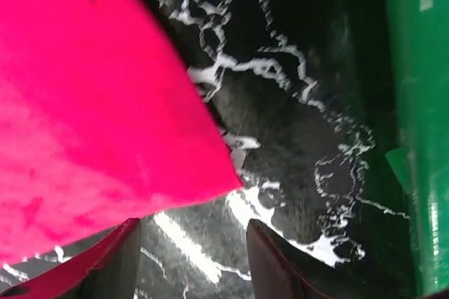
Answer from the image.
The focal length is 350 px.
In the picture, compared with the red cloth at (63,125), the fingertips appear lower.
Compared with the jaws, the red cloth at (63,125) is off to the left.
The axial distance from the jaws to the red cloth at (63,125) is 3 cm.
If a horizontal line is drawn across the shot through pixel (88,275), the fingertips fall above it.
